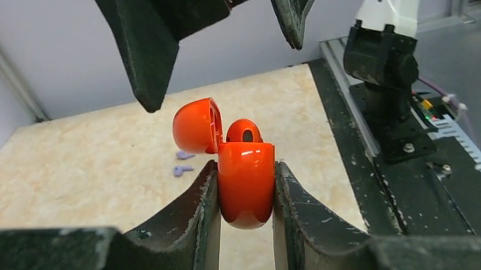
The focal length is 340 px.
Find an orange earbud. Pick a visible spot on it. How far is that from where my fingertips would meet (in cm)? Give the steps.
Where the fingertips would meet: at (248, 170), depth ≈ 14.9 cm
Orange earbud: at (246, 159), depth ≈ 11.3 cm
Forward = object depth − fingertip depth = 11.3 − 14.9 = -3.6 cm
Right of the fingertips ≈ -0.1 cm
Down from the fingertips ≈ -0.9 cm
Straight-line distance = √(forward² + right² + down²) = √((-3.6)² + (-0.1)² + (-0.9)²) = 3.7 cm
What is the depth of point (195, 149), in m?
0.126
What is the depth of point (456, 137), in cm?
46.4
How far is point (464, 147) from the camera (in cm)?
44.6
